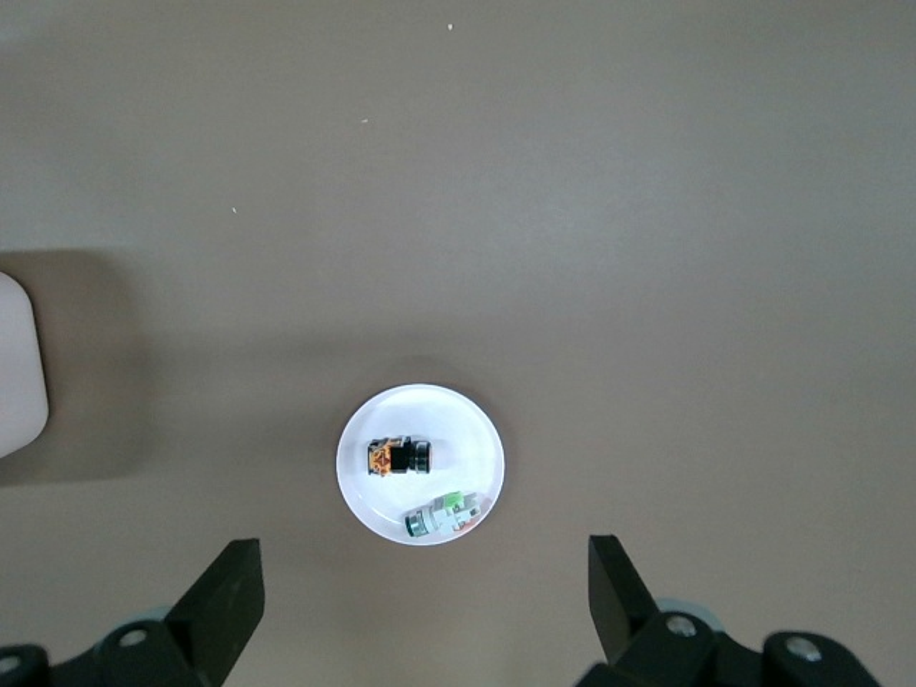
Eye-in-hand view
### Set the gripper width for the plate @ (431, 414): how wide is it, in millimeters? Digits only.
183

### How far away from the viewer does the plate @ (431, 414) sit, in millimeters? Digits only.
612

